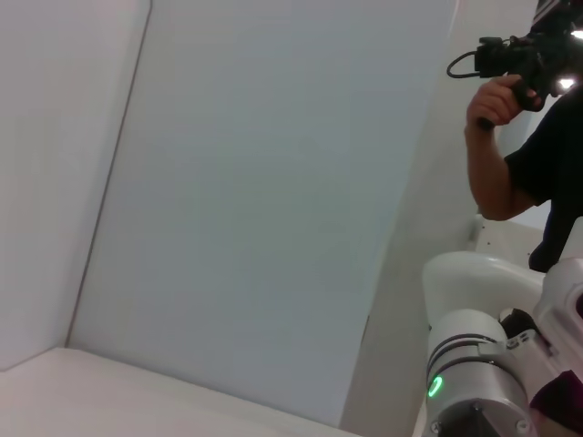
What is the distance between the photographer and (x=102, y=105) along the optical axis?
66.7 cm

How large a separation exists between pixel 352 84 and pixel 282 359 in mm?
361

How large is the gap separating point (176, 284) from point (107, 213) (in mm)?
128

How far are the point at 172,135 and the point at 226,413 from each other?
13.89 inches

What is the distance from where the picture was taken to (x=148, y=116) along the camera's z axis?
2.342ft

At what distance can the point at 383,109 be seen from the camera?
0.680 meters

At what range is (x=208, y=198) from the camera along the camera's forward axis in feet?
2.352

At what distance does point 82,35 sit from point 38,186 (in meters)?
0.164

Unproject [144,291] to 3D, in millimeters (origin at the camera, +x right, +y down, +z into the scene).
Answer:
(-187, 94, 737)

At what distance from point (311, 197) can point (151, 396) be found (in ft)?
1.007

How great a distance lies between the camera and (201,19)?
0.698m

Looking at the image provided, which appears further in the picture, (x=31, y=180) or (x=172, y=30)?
(x=172, y=30)

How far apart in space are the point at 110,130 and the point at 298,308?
0.327 m

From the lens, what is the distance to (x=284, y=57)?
2.264ft

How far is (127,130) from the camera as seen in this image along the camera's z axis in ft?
2.349

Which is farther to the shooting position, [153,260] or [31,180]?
[153,260]

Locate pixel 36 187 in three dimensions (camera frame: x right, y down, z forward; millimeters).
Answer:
(-258, -35, 581)

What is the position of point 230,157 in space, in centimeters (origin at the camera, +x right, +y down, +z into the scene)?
(-7.0, -8.1, 70.9)

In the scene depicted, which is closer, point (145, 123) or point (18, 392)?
point (18, 392)

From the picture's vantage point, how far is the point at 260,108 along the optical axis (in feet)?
2.296

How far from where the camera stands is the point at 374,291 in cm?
69.9
